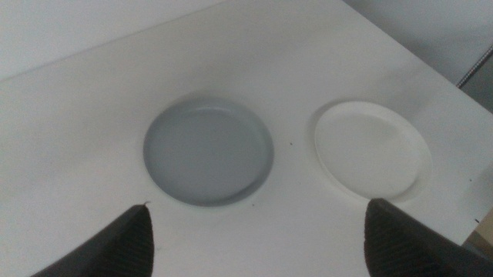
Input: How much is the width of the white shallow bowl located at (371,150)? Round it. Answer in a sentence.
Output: Side to side, the width of the white shallow bowl located at (371,150) is about 18 cm.
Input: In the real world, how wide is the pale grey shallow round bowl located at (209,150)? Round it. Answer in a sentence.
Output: The real-world width of the pale grey shallow round bowl located at (209,150) is close to 19 cm.
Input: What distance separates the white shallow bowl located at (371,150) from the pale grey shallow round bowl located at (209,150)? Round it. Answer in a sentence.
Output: The Euclidean distance from the white shallow bowl located at (371,150) to the pale grey shallow round bowl located at (209,150) measures 27 cm.
